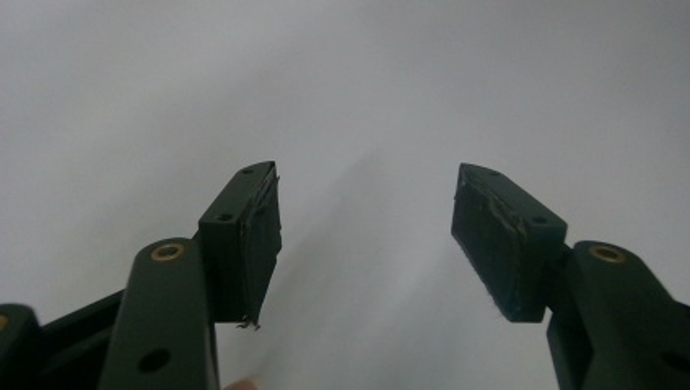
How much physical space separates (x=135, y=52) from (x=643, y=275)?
202mm

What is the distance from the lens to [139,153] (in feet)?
0.492

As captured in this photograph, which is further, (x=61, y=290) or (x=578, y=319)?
(x=61, y=290)

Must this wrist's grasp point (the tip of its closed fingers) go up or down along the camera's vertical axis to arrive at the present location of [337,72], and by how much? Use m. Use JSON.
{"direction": "up", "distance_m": 0.057}

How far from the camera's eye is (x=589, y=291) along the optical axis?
0.063m

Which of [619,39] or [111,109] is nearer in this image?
[111,109]

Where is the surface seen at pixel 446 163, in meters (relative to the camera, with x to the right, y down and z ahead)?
(0.048, -0.015, 0.167)

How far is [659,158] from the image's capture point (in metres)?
0.184

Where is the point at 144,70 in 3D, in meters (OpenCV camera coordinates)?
(-0.094, -0.058, 0.163)

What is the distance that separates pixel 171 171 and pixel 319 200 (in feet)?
0.210

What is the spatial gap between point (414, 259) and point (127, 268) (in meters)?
0.114

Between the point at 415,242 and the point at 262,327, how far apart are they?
0.233ft

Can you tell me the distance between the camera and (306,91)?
0.559 ft

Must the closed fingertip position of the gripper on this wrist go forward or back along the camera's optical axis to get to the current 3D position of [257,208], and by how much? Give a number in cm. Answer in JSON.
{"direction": "back", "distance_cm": 1.9}

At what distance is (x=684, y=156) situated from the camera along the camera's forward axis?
187 millimetres

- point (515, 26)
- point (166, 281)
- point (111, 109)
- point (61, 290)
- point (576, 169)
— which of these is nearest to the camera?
point (166, 281)

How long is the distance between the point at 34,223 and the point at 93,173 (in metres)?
0.027

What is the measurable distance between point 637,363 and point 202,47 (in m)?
0.190

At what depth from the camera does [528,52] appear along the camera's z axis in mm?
198

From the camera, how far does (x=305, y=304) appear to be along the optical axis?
0.454 feet

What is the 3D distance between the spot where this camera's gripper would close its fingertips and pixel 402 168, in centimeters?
6.1

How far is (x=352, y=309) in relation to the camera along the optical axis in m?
0.140

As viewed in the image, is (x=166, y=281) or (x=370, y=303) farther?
(x=370, y=303)

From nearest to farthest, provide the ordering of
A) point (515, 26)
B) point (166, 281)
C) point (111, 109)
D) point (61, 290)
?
point (166, 281) → point (61, 290) → point (111, 109) → point (515, 26)

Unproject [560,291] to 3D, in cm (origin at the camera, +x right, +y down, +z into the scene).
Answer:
(4.5, 2.0, 7.4)

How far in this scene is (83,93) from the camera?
0.511ft

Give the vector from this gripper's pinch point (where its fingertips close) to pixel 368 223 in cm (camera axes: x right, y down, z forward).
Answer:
(0.5, 1.7, 4.5)
